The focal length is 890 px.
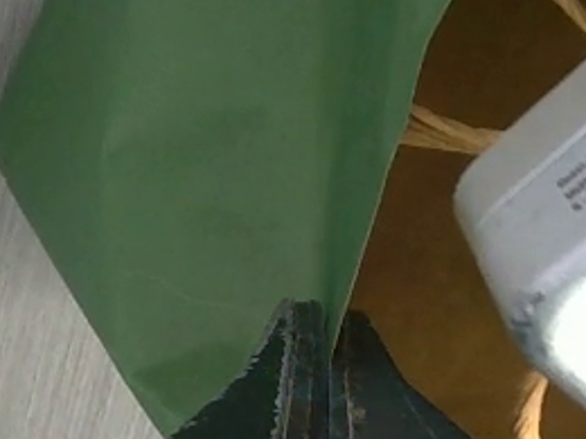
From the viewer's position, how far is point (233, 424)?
9.2 cm

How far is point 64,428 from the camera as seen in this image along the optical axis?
15.10 inches

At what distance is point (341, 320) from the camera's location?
0.13 m

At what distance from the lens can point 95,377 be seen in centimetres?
38.2

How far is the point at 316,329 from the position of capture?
0.420ft

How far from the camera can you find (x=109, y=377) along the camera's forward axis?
38.3cm

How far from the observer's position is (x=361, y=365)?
0.11 m

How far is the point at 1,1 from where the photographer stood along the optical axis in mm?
333

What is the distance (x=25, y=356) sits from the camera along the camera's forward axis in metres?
0.37
